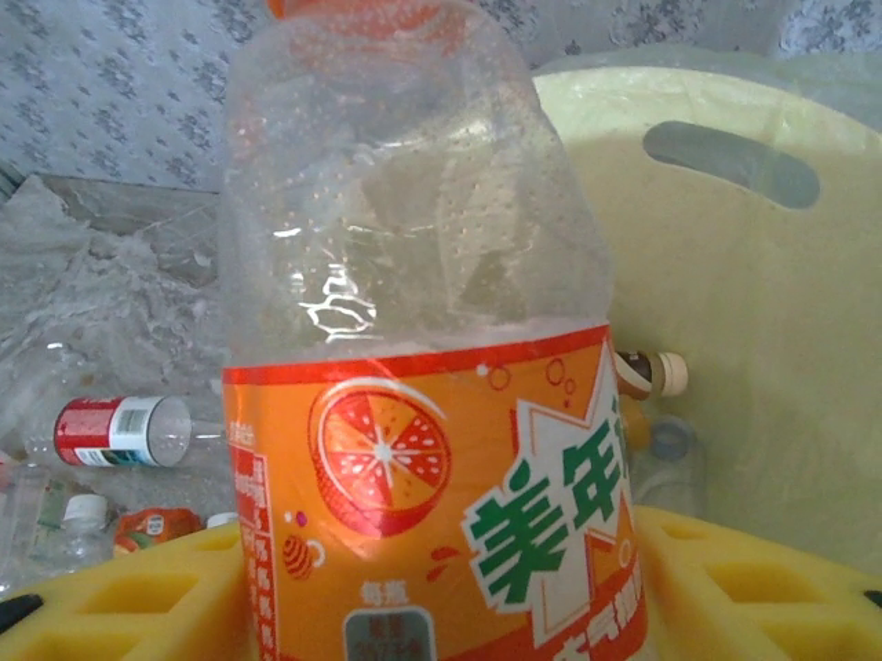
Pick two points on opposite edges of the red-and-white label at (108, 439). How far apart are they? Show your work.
Real size ≈ 5.9 cm
Edges: (108, 400), (108, 466)
Size in pixels = 466 − 400 = 66 px
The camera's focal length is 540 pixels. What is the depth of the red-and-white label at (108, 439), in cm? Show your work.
Distance = focal length × real size ÷ size in pixels = 540 × 5.9 ÷ 66 = 48.3 cm
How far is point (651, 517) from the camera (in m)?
0.084
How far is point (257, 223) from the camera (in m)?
0.075
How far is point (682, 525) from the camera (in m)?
0.081
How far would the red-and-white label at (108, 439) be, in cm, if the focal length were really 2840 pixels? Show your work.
Distance = focal length × real size ÷ size in pixels = 2840 × 5.9 ÷ 66 = 253.9 cm
